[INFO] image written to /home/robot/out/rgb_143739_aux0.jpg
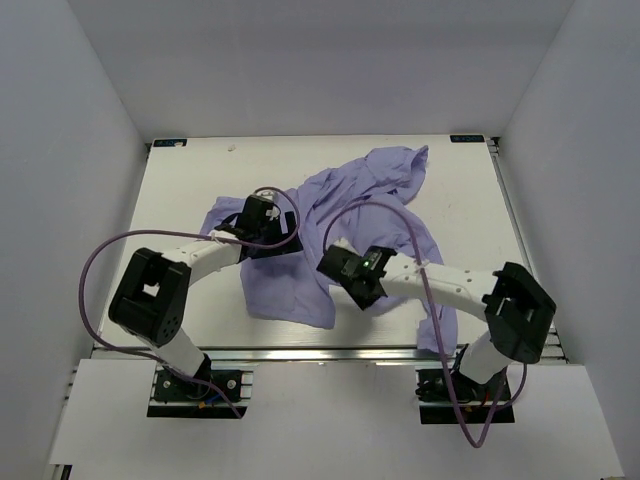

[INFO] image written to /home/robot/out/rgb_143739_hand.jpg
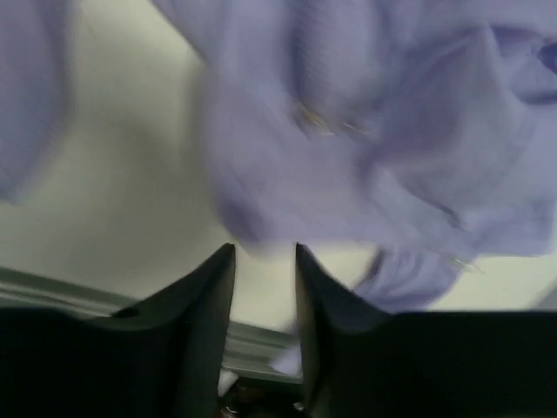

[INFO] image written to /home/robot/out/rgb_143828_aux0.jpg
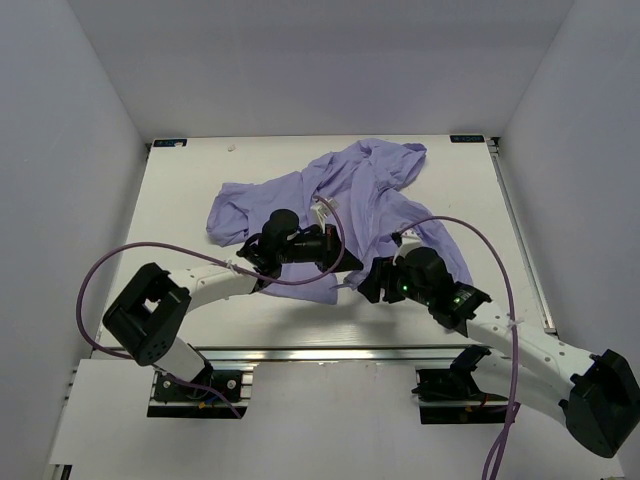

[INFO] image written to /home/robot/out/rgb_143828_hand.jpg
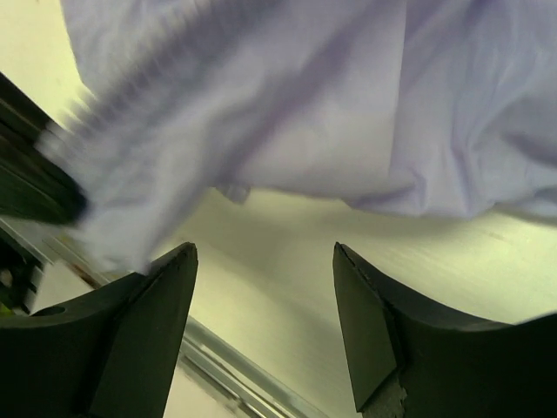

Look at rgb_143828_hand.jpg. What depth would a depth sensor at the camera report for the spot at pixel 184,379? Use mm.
280 mm
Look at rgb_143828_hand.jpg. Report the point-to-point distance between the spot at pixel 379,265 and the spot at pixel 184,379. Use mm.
188 mm
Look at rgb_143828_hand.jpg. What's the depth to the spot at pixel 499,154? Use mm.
158 mm
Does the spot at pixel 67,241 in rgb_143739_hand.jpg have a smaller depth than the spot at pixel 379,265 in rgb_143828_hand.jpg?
yes
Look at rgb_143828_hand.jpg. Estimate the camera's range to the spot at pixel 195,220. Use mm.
279 mm
